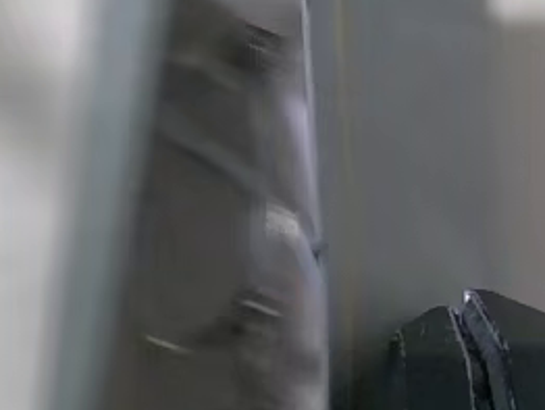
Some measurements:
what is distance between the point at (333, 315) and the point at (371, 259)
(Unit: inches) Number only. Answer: 0.5
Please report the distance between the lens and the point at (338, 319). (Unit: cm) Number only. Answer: 8.4
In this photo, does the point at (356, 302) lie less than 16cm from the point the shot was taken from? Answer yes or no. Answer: Yes.
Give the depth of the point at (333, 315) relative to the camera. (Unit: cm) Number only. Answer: 8.3
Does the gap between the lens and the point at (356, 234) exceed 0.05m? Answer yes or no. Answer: Yes.
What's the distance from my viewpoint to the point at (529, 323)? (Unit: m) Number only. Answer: 0.078
